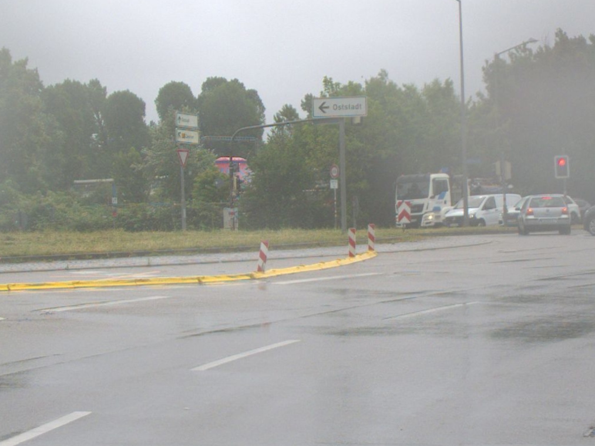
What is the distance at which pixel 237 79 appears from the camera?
45859mm

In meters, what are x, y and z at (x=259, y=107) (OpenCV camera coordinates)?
(-0.87, -2.62, 45.80)

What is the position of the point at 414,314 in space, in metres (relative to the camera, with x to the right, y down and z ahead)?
(2.64, 2.05, 45.53)

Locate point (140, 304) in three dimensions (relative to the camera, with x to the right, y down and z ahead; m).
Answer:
(-1.89, 0.98, 24.26)

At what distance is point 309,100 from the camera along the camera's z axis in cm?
4582

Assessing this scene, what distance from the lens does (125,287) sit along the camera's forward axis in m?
28.2

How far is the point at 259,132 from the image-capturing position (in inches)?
1799

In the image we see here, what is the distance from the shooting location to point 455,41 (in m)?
45.3

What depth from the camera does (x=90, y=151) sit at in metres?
35.3

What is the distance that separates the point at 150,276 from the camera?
3115 centimetres

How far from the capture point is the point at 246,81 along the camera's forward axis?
45.6m

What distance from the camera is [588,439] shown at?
12.5 meters
